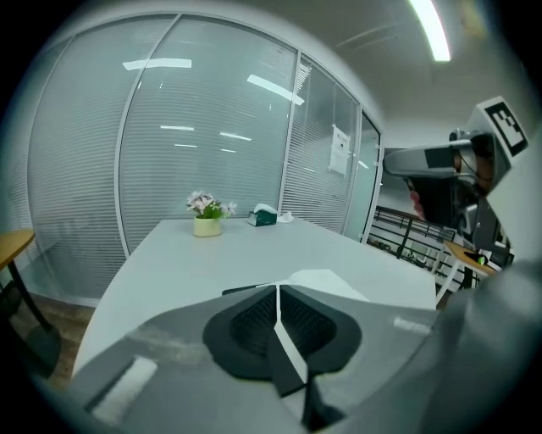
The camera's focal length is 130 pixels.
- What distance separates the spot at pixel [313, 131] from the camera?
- 970 millimetres
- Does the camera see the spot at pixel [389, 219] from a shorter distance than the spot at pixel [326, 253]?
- no
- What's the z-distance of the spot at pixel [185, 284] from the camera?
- 244 millimetres
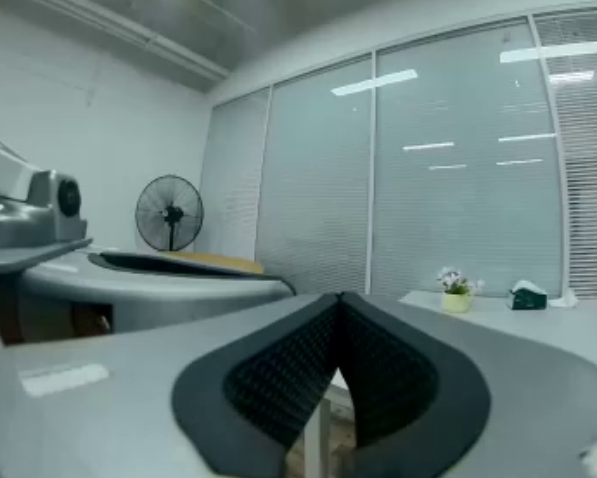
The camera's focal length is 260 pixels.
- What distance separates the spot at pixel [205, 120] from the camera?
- 3022 millimetres
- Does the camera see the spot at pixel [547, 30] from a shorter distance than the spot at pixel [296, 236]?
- yes
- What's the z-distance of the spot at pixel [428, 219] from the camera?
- 1377 millimetres
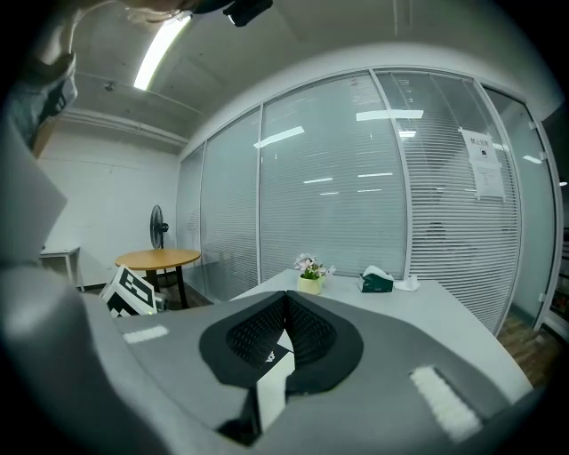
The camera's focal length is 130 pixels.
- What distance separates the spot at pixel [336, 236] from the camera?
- 835 millimetres
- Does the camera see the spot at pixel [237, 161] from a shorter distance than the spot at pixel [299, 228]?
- no
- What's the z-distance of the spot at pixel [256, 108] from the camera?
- 1186 millimetres
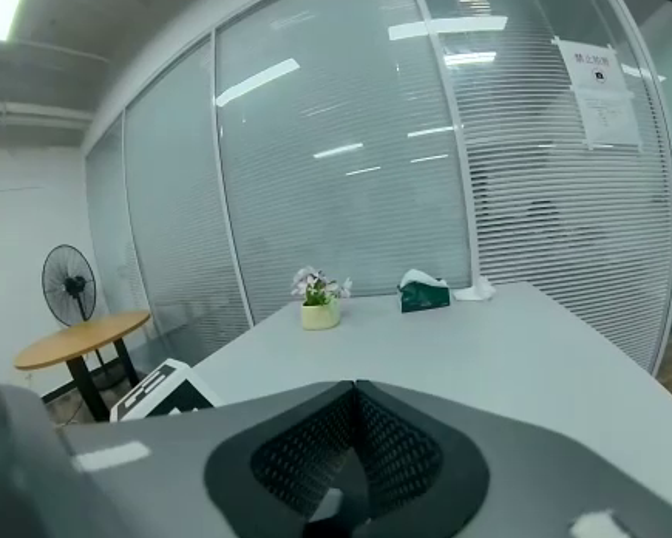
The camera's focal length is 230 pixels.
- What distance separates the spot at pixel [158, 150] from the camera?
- 1252 millimetres
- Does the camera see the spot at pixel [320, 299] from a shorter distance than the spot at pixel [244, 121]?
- yes
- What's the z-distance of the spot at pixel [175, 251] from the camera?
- 1352 millimetres
